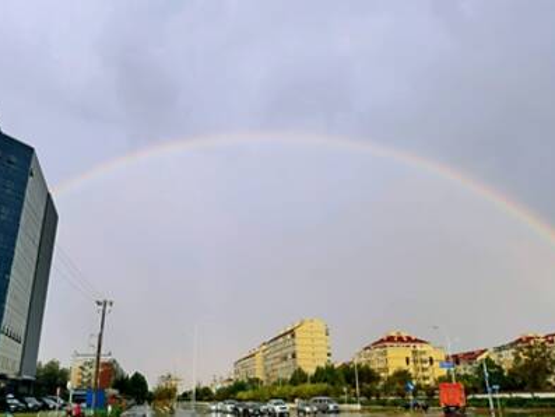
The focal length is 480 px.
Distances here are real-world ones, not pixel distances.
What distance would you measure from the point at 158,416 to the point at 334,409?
799 inches

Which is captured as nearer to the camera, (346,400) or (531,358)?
(531,358)

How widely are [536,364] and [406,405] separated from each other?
15737 millimetres

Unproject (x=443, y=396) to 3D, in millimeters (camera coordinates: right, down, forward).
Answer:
(9892, 11306, 29871)

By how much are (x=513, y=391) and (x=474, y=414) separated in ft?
128

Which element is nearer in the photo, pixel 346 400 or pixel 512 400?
pixel 512 400

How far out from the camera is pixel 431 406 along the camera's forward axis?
6348cm

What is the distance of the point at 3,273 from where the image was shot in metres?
74.8

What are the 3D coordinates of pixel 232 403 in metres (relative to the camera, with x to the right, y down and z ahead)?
(-5.65, 24.06, 59.08)

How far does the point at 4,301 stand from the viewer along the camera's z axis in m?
74.4

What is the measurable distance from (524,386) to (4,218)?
8363 centimetres

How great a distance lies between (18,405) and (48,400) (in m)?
13.7

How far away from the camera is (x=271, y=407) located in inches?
1762

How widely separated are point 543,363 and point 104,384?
167ft

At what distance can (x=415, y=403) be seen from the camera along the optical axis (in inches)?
2259

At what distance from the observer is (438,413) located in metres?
48.3

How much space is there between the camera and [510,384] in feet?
244

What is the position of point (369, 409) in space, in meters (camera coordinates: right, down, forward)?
(11.52, 25.48, 62.30)

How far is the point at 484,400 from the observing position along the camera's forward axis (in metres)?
56.6

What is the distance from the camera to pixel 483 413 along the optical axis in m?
44.7
